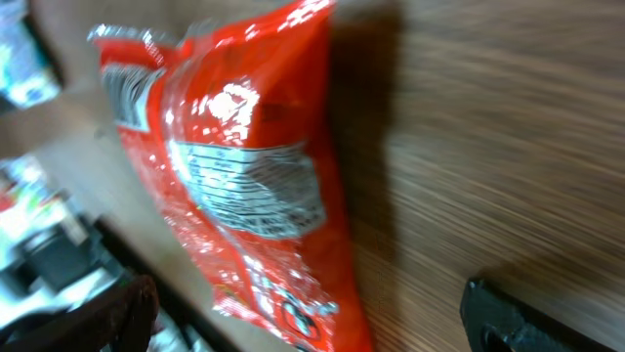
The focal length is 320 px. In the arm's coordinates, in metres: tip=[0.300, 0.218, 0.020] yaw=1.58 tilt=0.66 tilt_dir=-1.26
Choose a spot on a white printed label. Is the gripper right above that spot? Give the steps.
White printed label: at (252, 186)
Going straight down, the gripper lands at: (332, 264)
Offset right in the image: about -0.018 m
Offset up in the image: about 0.032 m
Image right, in the arm's axes = (cos(yaw), sin(yaw)) = (cos(1.58), sin(1.58)) = (-0.009, 1.000)
Image up, in the arm's axes = (-sin(yaw), cos(yaw)) = (-1.000, -0.009)
Move = offset right * image right + offset up * image up = -0.018 * (-0.009, 1.000) + 0.032 * (-1.000, -0.009) = (-0.032, -0.018) m
Target = tip + move = (0.300, 0.218) + (-0.032, -0.018) = (0.268, 0.200) m
Distance to move = sqrt((-0.032)^2 + (-0.018)^2) = 0.037 m
Lined up (within 0.02 m)? 0.037 >= 0.02, so no
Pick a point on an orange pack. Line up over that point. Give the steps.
Orange pack: at (218, 94)
Going straight down, the gripper lands at: (332, 264)
Offset right in the image: about -0.030 m
Offset up in the image: about 0.054 m
Image right, in the arm's axes = (cos(yaw), sin(yaw)) = (cos(1.58), sin(1.58)) = (-0.009, 1.000)
Image up, in the arm's axes = (-sin(yaw), cos(yaw)) = (-1.000, -0.009)
Move = offset right * image right + offset up * image up = -0.030 * (-0.009, 1.000) + 0.054 * (-1.000, -0.009) = (-0.054, -0.030) m
Target = tip + move = (0.300, 0.218) + (-0.054, -0.030) = (0.246, 0.188) m
Distance to move = sqrt((-0.054)^2 + (-0.030)^2) = 0.062 m
Lined up to begin with (within 0.02 m)? 0.062 >= 0.02, so no
